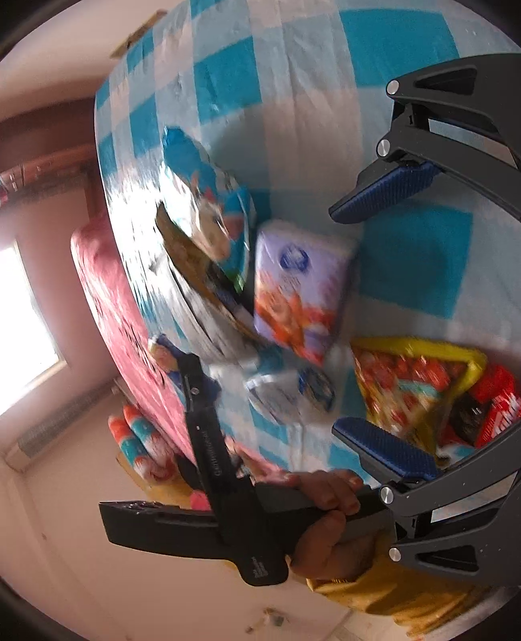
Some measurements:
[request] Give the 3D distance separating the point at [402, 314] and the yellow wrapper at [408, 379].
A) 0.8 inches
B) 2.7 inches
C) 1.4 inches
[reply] C
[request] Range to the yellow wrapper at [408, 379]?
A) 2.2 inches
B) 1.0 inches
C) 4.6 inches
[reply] C
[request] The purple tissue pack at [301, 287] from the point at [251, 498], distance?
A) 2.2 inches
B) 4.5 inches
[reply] B
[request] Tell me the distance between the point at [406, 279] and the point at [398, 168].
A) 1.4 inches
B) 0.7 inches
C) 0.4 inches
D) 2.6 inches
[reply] D
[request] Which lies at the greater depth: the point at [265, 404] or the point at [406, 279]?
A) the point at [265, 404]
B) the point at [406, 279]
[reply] A
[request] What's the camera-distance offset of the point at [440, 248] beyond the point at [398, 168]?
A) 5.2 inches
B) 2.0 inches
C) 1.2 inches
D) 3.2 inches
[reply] C
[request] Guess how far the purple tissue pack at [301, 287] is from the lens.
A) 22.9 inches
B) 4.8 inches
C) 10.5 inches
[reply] B
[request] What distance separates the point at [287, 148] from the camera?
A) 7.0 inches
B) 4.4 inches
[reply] B
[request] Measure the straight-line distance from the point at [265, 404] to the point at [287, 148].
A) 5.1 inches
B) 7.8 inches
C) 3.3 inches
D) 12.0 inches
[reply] B
